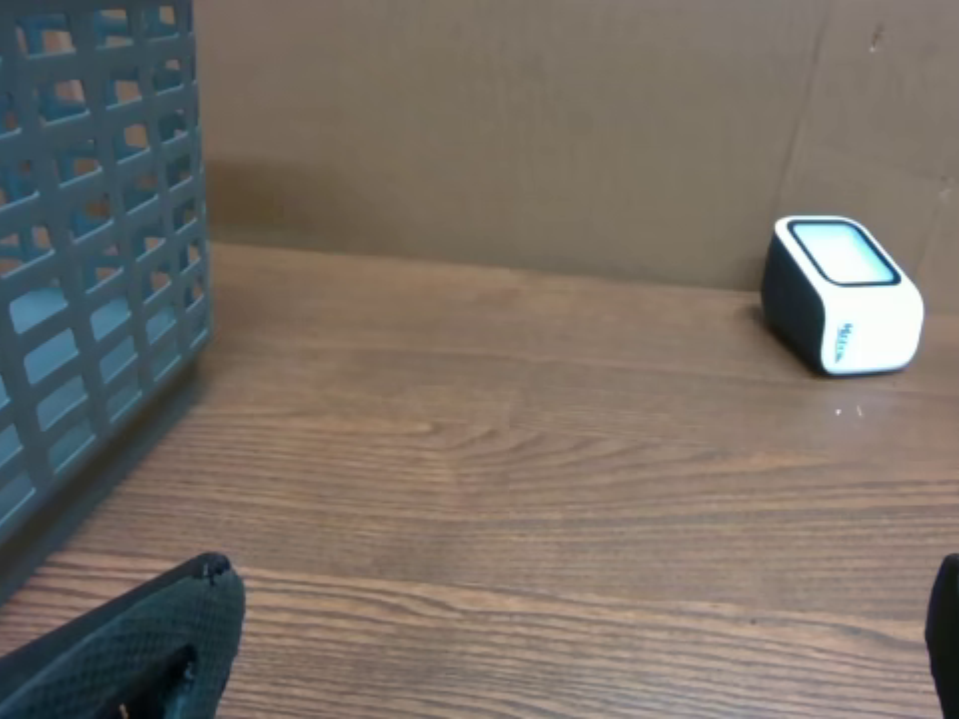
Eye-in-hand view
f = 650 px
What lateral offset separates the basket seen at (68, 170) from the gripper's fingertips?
Left: 20.8 cm.

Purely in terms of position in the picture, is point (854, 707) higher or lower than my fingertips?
Lower.

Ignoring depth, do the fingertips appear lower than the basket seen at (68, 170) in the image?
Yes.

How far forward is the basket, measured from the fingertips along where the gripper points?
20.0 cm.

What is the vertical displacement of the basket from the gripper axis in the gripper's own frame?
Up: 2.6 cm.

